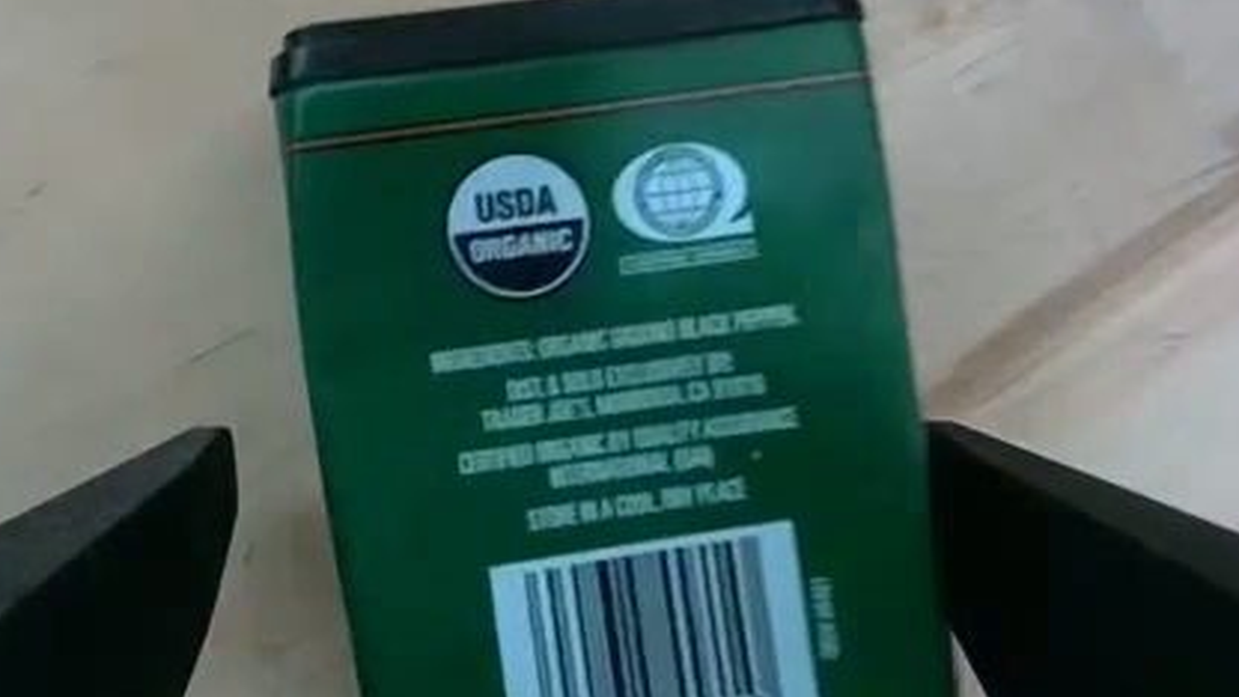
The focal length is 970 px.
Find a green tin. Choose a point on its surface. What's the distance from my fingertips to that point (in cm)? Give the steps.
Where the fingertips would meet: at (574, 464), depth ≈ 11.0 cm
Green tin: at (618, 406), depth ≈ 8.3 cm
Ahead = object depth - fingertip depth = 8.3 - 11.0 = -2.7 cm
Right of the fingertips ≈ 0.1 cm
Down from the fingertips ≈ -0.9 cm
Straight-line distance = √(ahead² + right² + down²) = √((-2.7)² + 0.1² + (-0.9)²) = 2.8 cm
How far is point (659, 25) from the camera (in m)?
0.085
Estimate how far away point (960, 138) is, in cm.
11.9
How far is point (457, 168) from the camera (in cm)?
8.3
